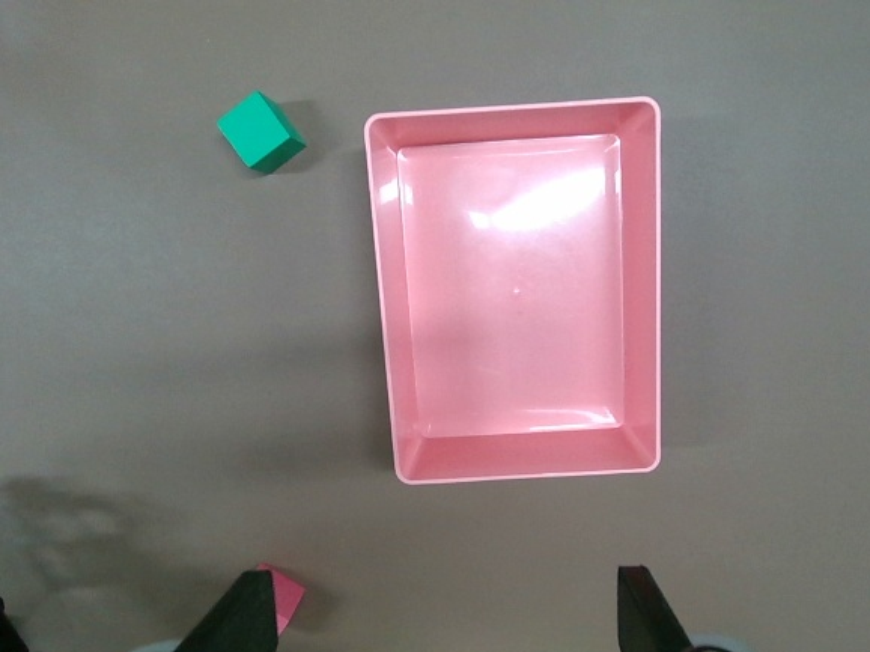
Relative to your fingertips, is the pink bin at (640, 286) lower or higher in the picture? higher
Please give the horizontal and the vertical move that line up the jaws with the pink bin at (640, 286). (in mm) right by 159 / up by 87
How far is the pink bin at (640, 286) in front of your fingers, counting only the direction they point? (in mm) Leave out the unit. 391
